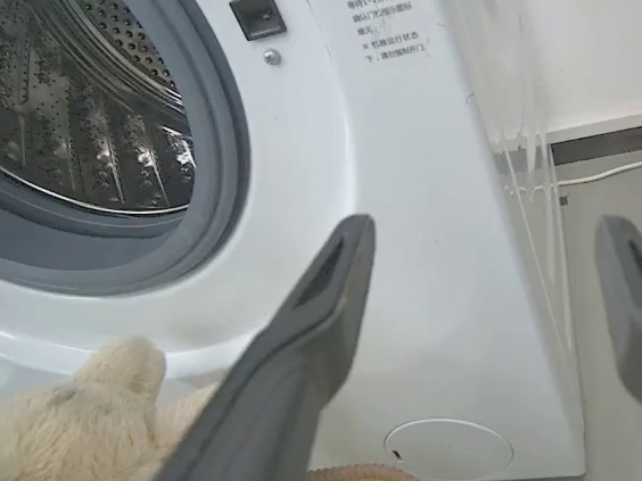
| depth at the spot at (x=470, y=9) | 29.3 cm |
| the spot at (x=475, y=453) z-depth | 48.7 cm |
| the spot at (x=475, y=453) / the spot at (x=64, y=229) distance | 40.7 cm |
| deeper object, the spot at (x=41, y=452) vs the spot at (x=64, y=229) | the spot at (x=64, y=229) |
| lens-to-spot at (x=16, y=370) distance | 56.4 cm |
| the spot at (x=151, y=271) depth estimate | 45.7 cm |
